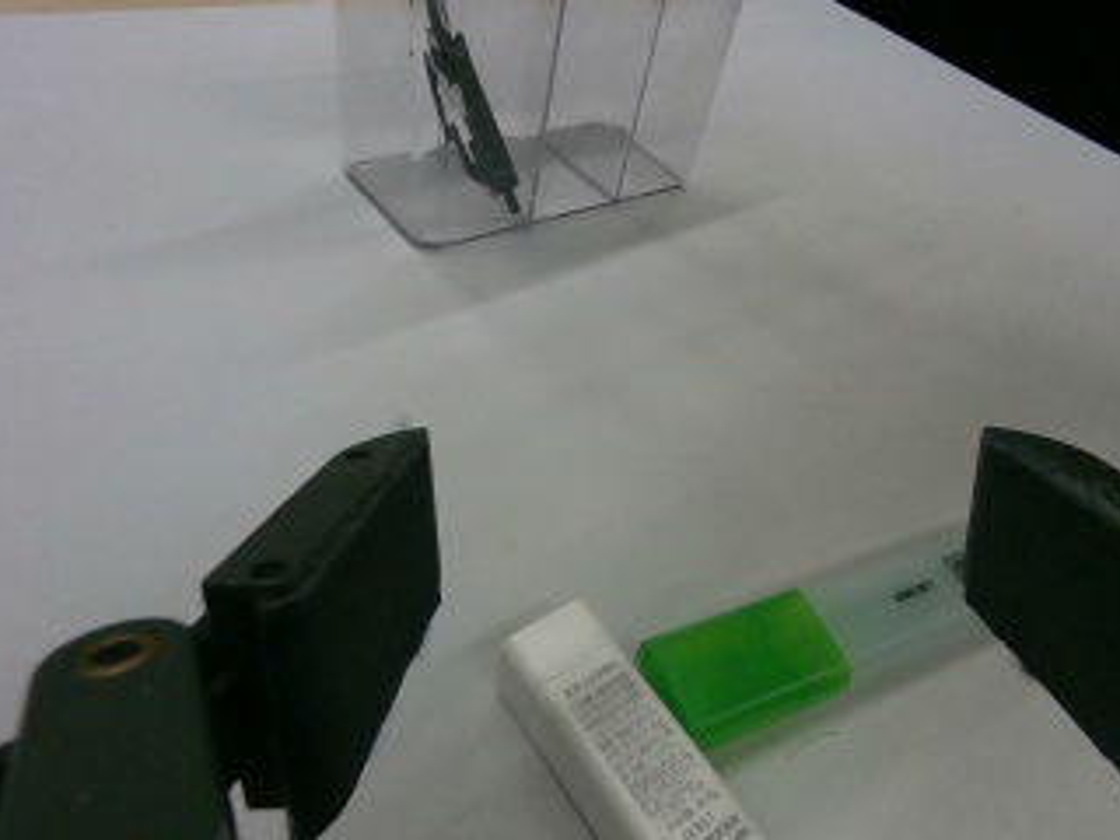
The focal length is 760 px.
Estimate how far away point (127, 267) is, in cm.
21.5
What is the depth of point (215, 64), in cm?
30.8
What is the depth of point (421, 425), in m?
0.200
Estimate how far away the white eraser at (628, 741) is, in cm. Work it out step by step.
Actual size ~ 2.4 cm
Edge pixels: (565, 790), (668, 712)
Apparent size = sqrt((668 - 565)**2 + (790 - 712)**2) = 129 px
Distance from the camera = focal length * actual size / apparent size = 760 * 2.4 / 129 = 14.1 cm
